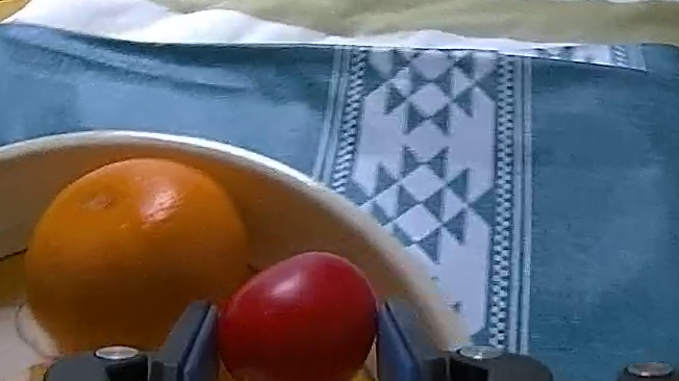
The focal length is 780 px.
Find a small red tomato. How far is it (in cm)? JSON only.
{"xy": [295, 333], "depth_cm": 13.5}
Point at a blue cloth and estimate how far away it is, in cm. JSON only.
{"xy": [561, 197], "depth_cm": 23.8}
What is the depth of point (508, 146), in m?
0.255
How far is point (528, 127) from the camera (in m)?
0.258
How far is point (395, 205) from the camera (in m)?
0.248
